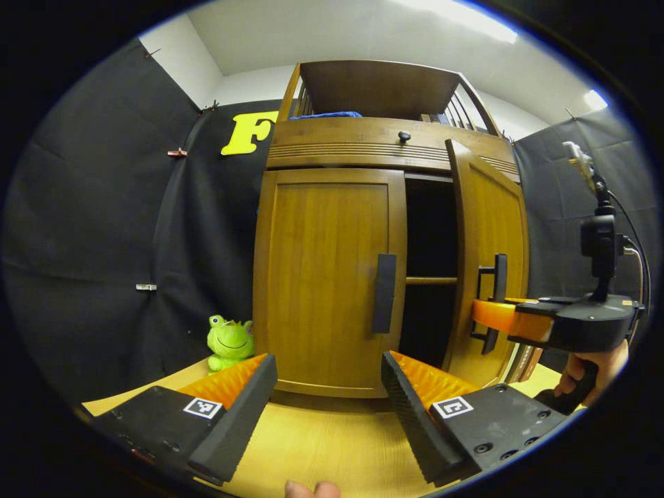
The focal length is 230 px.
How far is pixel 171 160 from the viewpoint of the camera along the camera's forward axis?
2.534ft

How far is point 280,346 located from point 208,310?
2.110 feet

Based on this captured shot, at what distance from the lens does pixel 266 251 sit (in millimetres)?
397

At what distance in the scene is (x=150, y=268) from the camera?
0.726m

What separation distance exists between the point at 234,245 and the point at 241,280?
0.542ft

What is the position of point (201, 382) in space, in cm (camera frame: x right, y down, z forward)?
(-7.2, 8.4, 8.5)

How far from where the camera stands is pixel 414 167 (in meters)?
0.383

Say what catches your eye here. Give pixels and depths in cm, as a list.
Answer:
- green frog plush (229, 342): 47.7 cm
- wooden shoe cabinet (370, 142): 39.7 cm
- dark vertical handle (384, 293): 33.6 cm

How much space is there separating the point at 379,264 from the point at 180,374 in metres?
0.646

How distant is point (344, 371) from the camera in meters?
0.375

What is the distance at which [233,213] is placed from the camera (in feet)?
2.819

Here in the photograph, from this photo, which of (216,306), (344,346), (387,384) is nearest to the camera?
(387,384)

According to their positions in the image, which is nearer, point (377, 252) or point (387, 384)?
point (387, 384)

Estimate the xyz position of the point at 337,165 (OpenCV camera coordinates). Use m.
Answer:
(0.012, -0.185, 0.404)

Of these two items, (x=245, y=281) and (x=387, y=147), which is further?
(x=245, y=281)

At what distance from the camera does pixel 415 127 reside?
389mm

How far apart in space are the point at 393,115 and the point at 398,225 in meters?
0.762

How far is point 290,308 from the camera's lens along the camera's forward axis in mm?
391
